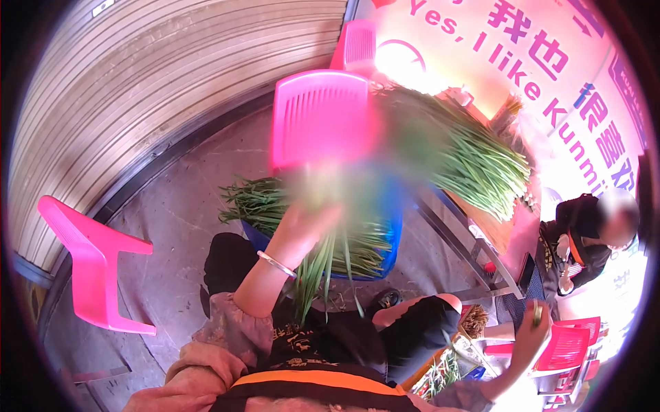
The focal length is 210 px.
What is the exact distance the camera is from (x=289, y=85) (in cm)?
45.1

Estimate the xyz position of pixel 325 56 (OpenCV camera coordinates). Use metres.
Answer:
(-0.031, -0.968, 1.143)

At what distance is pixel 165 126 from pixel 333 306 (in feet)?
3.74

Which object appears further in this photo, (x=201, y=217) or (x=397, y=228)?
(x=201, y=217)

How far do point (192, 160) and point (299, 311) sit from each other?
3.208 feet

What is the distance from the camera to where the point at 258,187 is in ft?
1.93

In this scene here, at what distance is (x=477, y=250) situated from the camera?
64.1 cm

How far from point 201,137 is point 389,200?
1019 millimetres

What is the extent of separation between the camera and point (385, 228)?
624 millimetres

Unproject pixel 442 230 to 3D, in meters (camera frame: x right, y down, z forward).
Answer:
(0.394, 0.094, 0.661)

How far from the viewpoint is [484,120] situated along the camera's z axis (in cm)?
81.9

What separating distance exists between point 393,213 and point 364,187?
0.382 ft

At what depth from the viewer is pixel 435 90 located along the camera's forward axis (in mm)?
994

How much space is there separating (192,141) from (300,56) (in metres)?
0.82

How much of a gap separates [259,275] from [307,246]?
72 millimetres

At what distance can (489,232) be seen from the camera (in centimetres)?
47.9

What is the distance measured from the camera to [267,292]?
25.0cm

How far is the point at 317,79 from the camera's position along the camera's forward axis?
18.55 inches

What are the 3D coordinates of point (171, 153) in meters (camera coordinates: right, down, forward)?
(-0.845, -0.271, 0.869)
